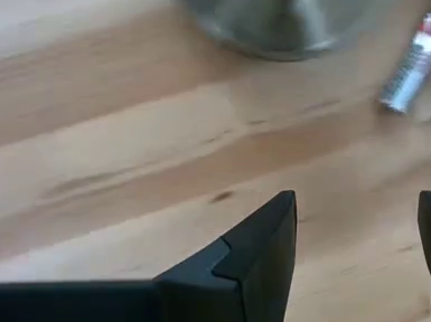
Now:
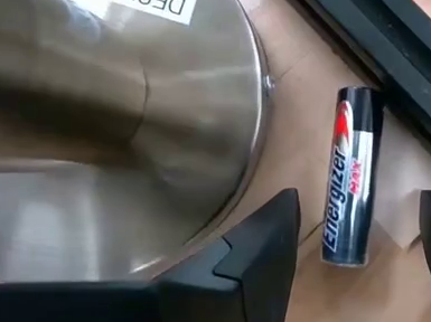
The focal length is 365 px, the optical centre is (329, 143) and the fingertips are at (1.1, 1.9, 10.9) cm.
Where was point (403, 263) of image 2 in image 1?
[417, 132]
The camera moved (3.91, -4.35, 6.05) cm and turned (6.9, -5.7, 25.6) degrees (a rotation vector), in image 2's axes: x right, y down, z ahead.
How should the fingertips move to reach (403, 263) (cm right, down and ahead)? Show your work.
Same point in image 1: (417, 132)
Lens distortion: small
Corrected for the turn = (417, 132) rotated by (-6.9, 5.7, -25.6) degrees = (451, 129)
Parallax in y = 129 - 263 = -134 px
Pixels from centre = 129 - 143 = -14 px
Depth = (focal length × move down - pixels from centre × move ahead) / parallax = (365 × (-4.35) - (-14) × 6.05) / (-134) = (-1587.75 - (-84.7)) / (-134) = -1503.05 / (-134) = 11.2 cm
Right of the camera = (x - centre x) × depth / focal length = (403 - 329) × 11.2 / 365 = 2.3 cm
Down from the camera = (y - centre y) × depth / focal length = (263 - 143) × 11.2 / 365 = 3.7 cm
From the fingertips = (right, down, depth) - fingertips = (2.3, 3.7, 11.2) - (1.1, 1.9, 10.9) = (1.2, 1.8, 0.3) cm
Is that point where the fingertips would close? no
